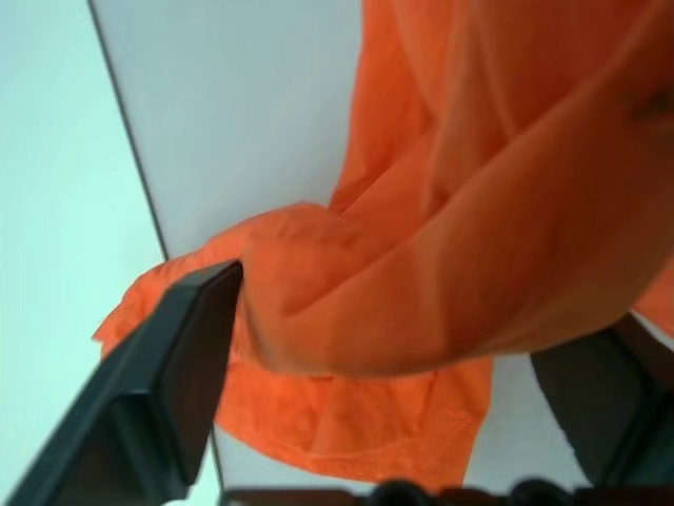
- foreground pick, the spot at column 614, row 237 vs the spot at column 397, row 130: The spot at column 614, row 237.
- camera proximity the spot at column 99, row 47 vs the spot at column 321, row 464: The spot at column 321, row 464.
- nearest to cam (the spot at column 662, row 225|the spot at column 105, row 119): The spot at column 662, row 225.
- the spot at column 665, row 470 depth from viewpoint: 61 mm.
- the spot at column 99, row 47 / the spot at column 397, row 130 distance: 294 mm.
- distance from the spot at column 662, row 225 to the spot at column 321, row 464: 163 mm.
